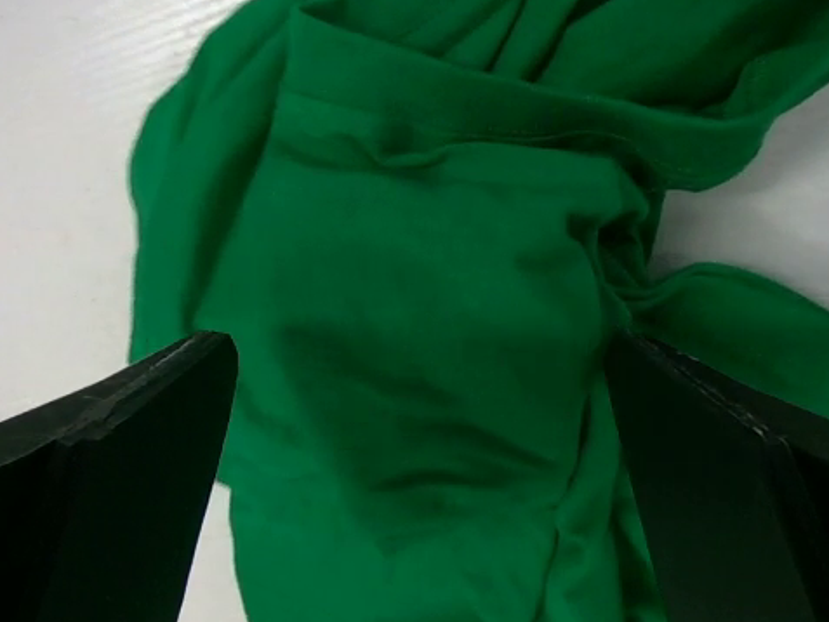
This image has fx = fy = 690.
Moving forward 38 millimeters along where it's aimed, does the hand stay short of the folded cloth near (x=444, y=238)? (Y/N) N
